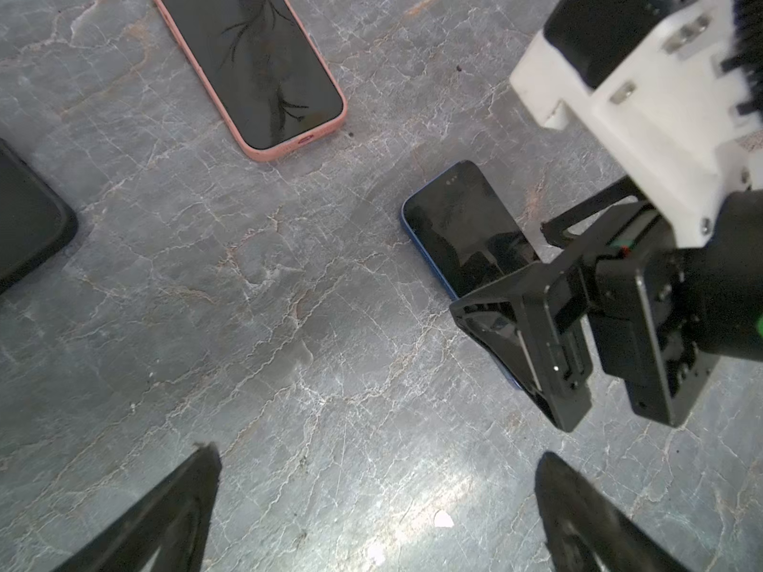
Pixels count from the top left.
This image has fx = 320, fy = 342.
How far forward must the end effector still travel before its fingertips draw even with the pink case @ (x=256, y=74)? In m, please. Approx. 0.173 m.
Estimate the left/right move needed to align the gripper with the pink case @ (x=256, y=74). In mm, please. Left by 73 mm.
